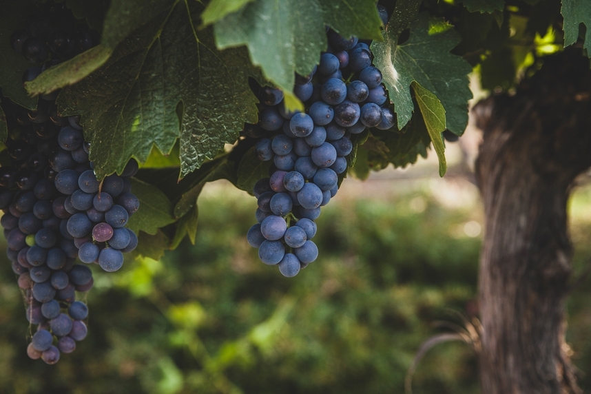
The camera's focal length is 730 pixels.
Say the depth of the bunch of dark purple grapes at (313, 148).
Roughly 413 millimeters
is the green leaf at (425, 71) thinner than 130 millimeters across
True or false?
True
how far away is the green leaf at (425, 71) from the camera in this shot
Roughly 472 millimeters
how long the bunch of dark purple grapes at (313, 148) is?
Roughly 159 millimeters
